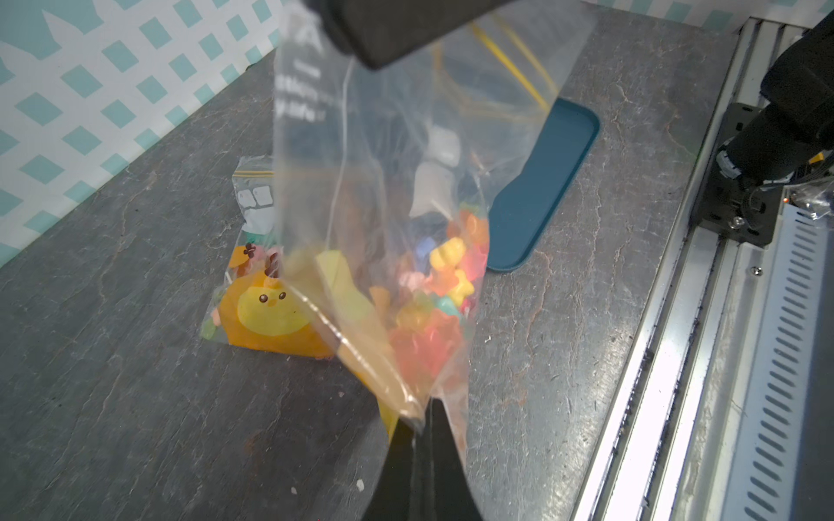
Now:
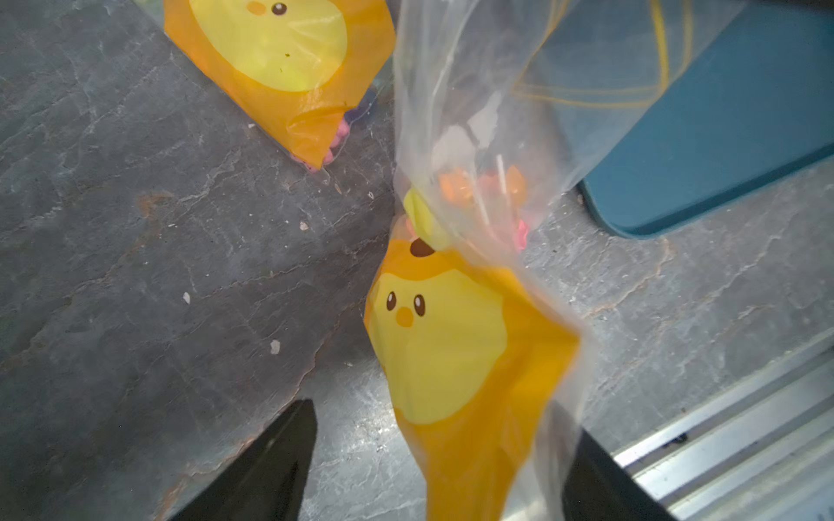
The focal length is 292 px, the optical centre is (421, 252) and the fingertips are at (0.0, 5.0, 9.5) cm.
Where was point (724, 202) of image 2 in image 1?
[553, 211]
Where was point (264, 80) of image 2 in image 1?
[287, 331]
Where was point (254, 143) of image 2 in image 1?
[294, 367]
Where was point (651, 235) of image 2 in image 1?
[527, 257]
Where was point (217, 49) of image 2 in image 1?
[259, 333]
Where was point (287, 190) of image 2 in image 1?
[322, 380]
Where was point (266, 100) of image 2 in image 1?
[291, 340]
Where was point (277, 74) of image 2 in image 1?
[292, 323]
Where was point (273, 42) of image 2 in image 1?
[286, 311]
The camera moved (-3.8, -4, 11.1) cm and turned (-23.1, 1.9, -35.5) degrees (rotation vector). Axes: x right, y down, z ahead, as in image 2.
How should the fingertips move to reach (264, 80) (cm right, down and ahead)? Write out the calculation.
Same point in image 1: (287, 331)
Lens distortion: small, but non-square pixels can throw off triangulation
Depth by eye ~ 15.5 cm
Right of the camera ~ -8.4 cm
Down from the camera ~ -8.6 cm
From the fingertips = (right, down, depth) - fingertips = (-8.4, -8.6, 15.5) - (0.0, 5.0, 9.5) = (-8.4, -13.6, 6.0) cm
Would the fingertips close on that exact spot? no
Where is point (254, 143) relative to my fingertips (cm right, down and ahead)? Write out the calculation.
Same point in image 1: (294, 367)
Lens distortion: small, but non-square pixels can throw off triangulation
Depth by eye ~ 18.6 cm
Right of the camera ~ -10.7 cm
Down from the camera ~ -6.5 cm
From the fingertips = (right, down, depth) - fingertips = (-10.7, -6.5, 18.6) - (0.0, 5.0, 9.5) = (-10.7, -11.5, 9.1) cm
Would the fingertips close on that exact spot? no
